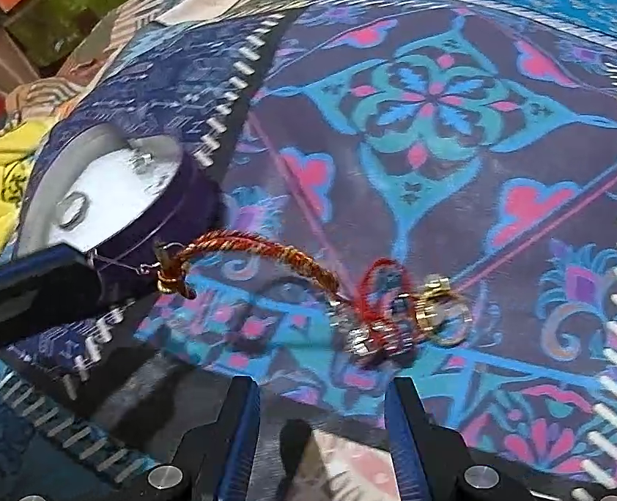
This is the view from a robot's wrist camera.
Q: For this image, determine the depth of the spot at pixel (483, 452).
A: I'd estimate 12.3 cm.
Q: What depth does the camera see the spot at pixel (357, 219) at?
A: About 17.9 cm.
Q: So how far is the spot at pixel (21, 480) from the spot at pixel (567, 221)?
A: Roughly 24.6 cm.
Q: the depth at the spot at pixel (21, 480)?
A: About 14.8 cm from the camera.
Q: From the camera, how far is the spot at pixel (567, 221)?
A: About 14.7 cm.
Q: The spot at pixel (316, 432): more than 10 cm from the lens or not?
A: Yes.
